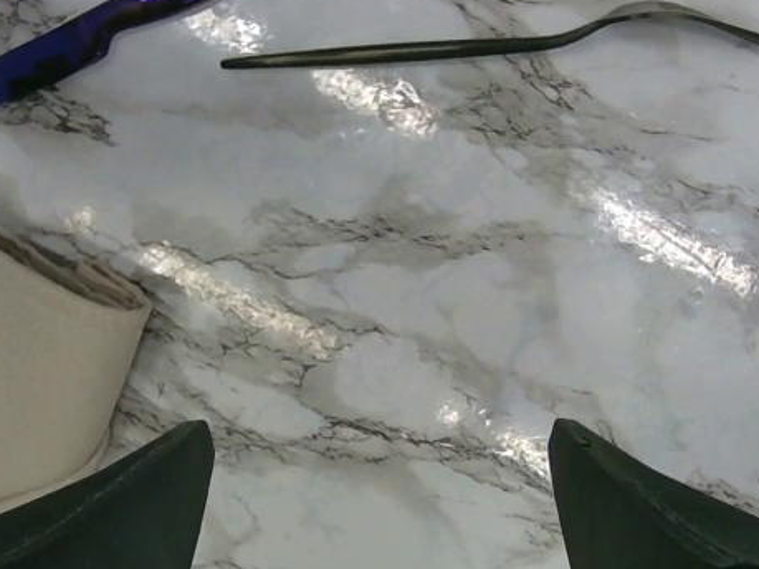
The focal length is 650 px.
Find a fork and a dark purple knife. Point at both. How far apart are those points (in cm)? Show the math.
Fork: at (644, 10), depth ~ 24.1 cm
Dark purple knife: at (42, 63), depth ~ 29.4 cm
Difference in the image plane ~ 25.6 cm
Depth difference = 29.4 - 24.1 = 5.3 cm
Distance = sqrt(difference in the image plane**2 + depth difference**2) = sqrt(25.6**2 + 5.3**2) = 26.1 cm
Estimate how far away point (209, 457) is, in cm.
15.2
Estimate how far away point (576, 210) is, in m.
0.27
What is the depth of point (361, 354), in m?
0.30
